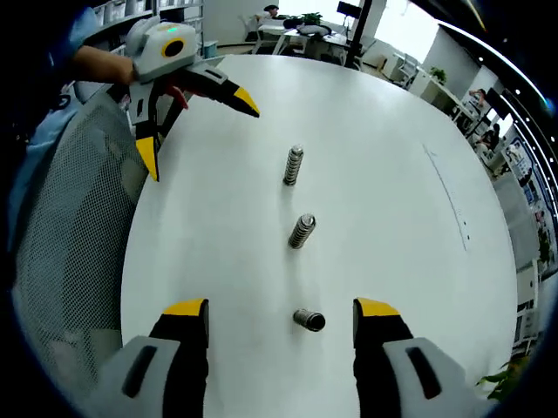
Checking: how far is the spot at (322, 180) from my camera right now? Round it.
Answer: It's roughly 10 inches from the lens.
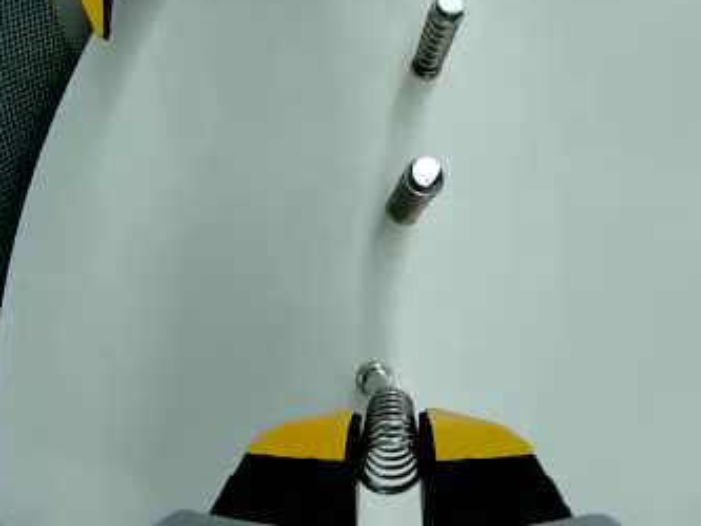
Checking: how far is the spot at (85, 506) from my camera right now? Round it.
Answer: It's roughly 8 inches from the lens.
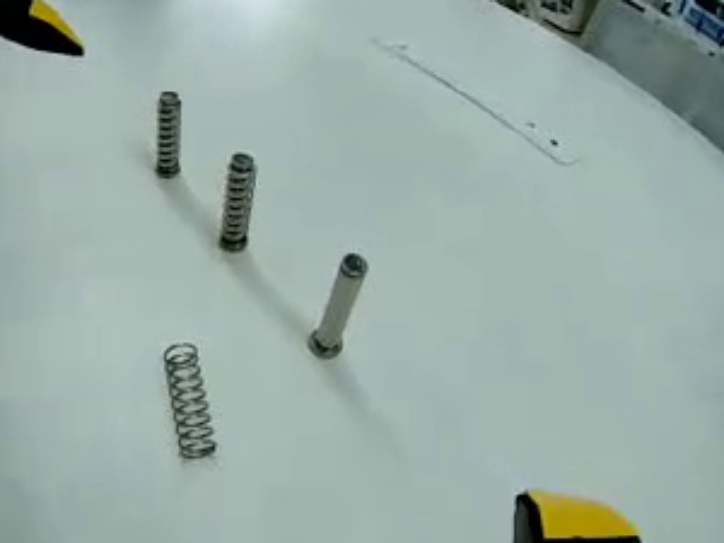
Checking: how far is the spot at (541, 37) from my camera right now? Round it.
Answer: It's roughly 36 inches from the lens.
